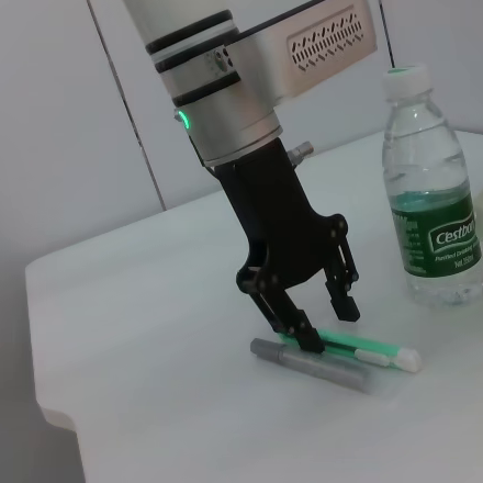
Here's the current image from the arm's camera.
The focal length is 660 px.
the bottle longest visible dimension: 176 mm
the bottle aperture needed: 57 mm
the bottle depth value: 463 mm
